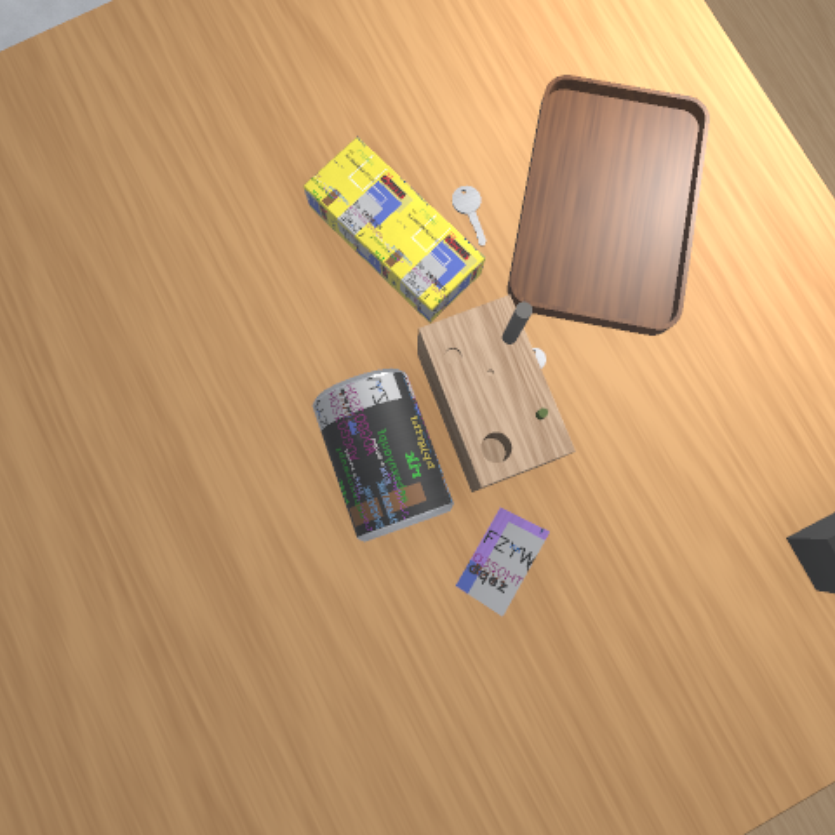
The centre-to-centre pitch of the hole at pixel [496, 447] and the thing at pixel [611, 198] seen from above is 233 millimeters.
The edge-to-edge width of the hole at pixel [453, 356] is 12 millimeters.
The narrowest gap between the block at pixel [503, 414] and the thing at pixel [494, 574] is 18 millimeters.
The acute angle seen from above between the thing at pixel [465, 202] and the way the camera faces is 32°.
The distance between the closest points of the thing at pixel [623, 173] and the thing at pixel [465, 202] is 24 millimeters.
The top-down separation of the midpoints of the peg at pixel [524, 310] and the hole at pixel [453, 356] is 42 millimeters.
